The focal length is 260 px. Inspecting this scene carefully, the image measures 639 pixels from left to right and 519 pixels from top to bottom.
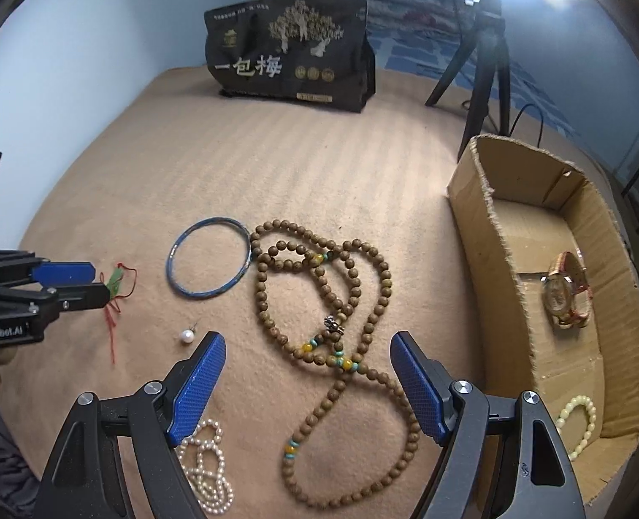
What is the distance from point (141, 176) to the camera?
235 mm

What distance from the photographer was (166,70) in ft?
1.33

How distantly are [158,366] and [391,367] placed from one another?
5.92 inches

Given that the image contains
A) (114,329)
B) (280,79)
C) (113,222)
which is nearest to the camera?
(114,329)

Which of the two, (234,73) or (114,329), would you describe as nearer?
(114,329)

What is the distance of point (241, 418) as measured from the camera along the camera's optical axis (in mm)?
126

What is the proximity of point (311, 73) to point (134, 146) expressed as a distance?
259 millimetres

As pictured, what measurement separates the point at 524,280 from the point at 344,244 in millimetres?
144

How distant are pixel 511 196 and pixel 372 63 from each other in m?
0.22

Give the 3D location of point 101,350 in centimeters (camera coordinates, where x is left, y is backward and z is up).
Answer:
(17.3, -14.3, -7.2)

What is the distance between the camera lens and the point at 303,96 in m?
0.27

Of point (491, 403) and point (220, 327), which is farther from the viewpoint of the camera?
point (220, 327)

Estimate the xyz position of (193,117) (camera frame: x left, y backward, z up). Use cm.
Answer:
(17.2, -29.0, 19.9)

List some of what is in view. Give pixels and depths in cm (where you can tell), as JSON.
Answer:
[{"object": "cardboard box", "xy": [499, 255], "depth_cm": 11.1}, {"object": "long brown bead necklace", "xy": [338, 322]}, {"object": "black gift bag", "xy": [292, 56], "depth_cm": 24.0}, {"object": "blue bangle", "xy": [210, 263]}, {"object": "pearl earring", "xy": [186, 336], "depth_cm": 14.5}, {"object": "black tripod", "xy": [482, 60]}]

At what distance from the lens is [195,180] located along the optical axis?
0.22 meters

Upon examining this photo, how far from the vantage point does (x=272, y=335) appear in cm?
14.8

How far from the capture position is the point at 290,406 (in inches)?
5.10

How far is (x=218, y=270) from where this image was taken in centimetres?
17.4
